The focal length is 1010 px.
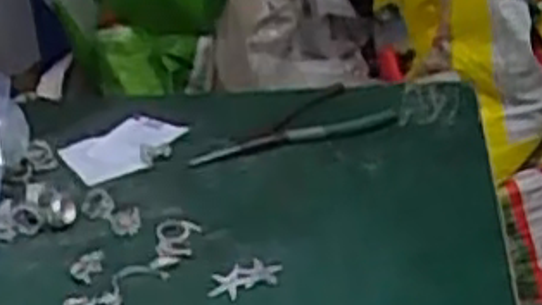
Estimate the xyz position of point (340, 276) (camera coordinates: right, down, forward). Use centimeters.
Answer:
(4.5, 8.1, 65.7)

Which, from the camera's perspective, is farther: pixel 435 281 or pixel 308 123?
pixel 308 123

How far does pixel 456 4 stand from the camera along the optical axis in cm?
180.3

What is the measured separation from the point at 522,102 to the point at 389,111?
0.898 m

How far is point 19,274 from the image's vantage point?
27.66 inches

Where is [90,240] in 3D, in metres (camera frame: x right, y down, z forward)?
(-0.126, 0.062, 0.720)

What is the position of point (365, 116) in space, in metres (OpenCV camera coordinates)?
(0.079, -0.030, 0.846)

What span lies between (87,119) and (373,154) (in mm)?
256

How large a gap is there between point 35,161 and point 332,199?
0.803ft

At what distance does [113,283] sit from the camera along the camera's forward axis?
669 millimetres

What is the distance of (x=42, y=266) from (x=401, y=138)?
0.301 metres

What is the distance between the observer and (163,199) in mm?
751

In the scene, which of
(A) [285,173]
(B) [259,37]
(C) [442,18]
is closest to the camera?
(A) [285,173]

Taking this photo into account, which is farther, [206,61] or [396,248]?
[206,61]

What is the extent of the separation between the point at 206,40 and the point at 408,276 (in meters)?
1.118

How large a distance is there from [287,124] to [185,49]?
37.25 inches

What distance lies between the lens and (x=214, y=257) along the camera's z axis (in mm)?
700

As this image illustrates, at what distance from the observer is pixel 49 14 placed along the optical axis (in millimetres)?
1867

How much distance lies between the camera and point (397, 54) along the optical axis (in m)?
1.841

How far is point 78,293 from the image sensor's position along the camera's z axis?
25.89 inches

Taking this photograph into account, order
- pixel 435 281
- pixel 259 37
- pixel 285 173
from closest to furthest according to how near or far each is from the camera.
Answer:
pixel 435 281
pixel 285 173
pixel 259 37

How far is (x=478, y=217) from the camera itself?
702mm

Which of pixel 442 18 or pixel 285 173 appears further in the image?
pixel 442 18
